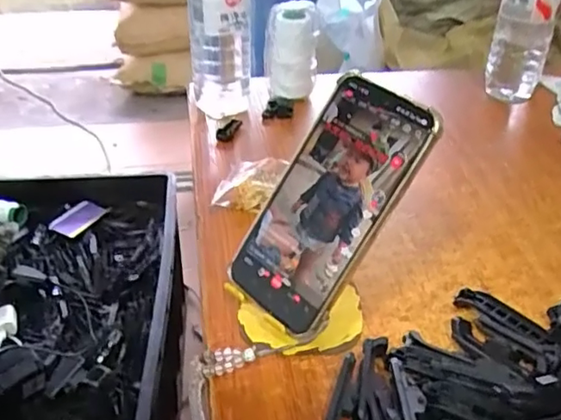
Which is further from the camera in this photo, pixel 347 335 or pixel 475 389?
pixel 347 335

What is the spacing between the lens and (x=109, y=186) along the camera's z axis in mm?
1139

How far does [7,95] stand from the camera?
2.254 meters

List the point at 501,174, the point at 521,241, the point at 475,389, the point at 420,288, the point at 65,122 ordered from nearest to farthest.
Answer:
the point at 475,389 → the point at 420,288 → the point at 521,241 → the point at 501,174 → the point at 65,122

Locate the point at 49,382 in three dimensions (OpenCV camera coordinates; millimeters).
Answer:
(-300, 225, 764)

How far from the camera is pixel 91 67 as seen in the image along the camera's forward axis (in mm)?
2457

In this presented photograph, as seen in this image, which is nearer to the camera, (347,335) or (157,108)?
(347,335)

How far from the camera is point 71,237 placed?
1.077 meters

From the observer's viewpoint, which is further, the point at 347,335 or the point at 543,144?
the point at 543,144

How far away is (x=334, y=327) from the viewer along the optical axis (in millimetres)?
427

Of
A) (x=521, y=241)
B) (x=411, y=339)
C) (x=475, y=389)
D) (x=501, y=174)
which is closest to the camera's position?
(x=475, y=389)

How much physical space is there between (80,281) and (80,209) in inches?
8.26

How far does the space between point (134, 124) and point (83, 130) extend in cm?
17.8

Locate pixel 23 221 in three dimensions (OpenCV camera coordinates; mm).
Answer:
(-479, 22, 1095)

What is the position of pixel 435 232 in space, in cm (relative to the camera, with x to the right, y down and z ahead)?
(14.1, 2.1, 52.9)

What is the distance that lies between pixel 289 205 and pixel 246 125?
0.314 meters

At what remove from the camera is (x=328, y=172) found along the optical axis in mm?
389

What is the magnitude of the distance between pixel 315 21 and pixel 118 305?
517mm

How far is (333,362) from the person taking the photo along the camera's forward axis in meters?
0.403

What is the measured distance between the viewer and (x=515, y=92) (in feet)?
2.494

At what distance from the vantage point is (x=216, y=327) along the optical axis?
43.0 centimetres

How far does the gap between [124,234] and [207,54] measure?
1.695 feet

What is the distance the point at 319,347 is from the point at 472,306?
122 mm
